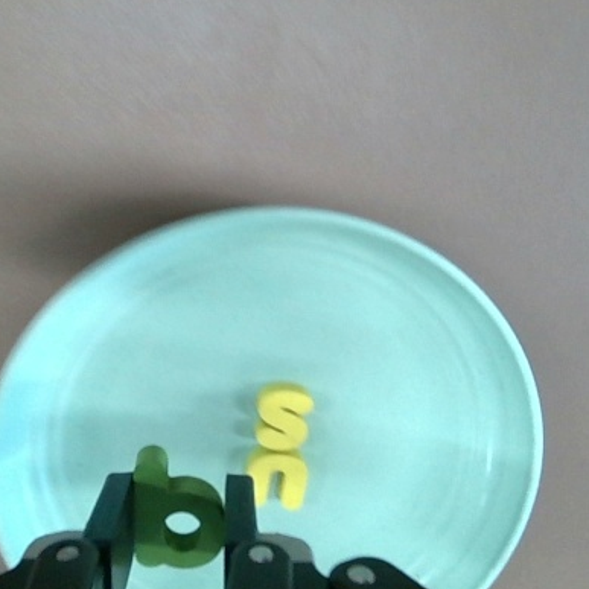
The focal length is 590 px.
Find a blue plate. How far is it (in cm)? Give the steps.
Position in the image: (159, 347)
Edges: (3, 370), (541, 425)
Apparent size = sqrt((541 - 3)^2 + (425 - 370)^2) = 541 px
True size ≈ 18.8 cm
Depth = focal length * true size / apparent size = 590 * 18.8 / 541 = 20.5 cm
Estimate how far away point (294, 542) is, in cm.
13.5
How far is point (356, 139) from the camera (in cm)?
20.3
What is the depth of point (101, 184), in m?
0.204
